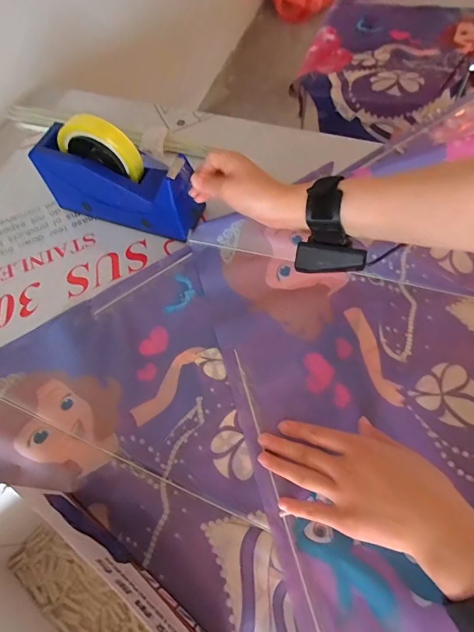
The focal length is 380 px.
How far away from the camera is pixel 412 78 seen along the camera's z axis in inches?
25.68

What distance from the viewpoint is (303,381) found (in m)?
0.404

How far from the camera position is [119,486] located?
0.366 meters

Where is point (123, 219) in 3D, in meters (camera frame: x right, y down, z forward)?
(-0.151, -0.128, 0.501)

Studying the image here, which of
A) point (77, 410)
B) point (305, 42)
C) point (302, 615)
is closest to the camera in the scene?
point (302, 615)

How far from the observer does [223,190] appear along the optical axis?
40.7 centimetres

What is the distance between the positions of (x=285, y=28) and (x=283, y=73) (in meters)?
0.369

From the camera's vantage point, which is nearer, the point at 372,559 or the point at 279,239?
the point at 372,559

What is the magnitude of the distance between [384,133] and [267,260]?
0.420 meters

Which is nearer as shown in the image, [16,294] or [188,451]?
[188,451]

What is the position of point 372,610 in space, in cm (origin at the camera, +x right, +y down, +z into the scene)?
(11.2, 24.5, 31.3)

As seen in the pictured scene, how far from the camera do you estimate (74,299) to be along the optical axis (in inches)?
18.61

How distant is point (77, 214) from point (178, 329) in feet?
0.791

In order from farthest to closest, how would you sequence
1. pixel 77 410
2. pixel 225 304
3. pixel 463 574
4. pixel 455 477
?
pixel 225 304 → pixel 77 410 → pixel 455 477 → pixel 463 574

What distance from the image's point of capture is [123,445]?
38.1 cm

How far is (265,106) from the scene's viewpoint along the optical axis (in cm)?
134.9

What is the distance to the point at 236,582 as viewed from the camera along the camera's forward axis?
0.325 m

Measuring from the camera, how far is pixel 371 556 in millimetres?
327

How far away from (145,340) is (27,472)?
0.174 meters

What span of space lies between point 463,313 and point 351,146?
0.293 metres

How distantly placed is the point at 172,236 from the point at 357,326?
0.259 m

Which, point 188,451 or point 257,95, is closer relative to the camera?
point 188,451

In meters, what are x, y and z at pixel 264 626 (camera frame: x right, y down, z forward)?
(0.022, 0.256, 0.311)
